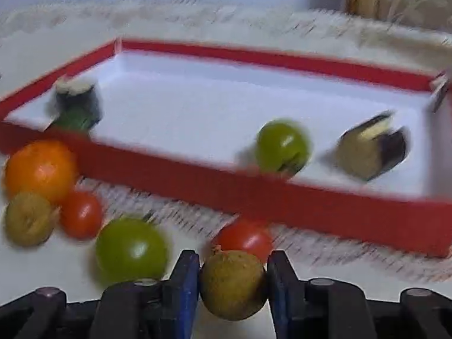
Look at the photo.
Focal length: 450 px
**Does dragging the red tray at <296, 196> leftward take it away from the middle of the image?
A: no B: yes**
A

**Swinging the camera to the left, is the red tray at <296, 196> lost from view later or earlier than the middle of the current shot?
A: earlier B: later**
A

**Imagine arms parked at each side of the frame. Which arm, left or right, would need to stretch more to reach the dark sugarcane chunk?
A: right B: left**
B

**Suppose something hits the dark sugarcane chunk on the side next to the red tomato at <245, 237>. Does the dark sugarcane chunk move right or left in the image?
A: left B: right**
B

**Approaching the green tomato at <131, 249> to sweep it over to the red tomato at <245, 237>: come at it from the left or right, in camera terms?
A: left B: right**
A

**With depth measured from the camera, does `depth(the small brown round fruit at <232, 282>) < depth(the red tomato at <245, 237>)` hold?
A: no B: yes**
B

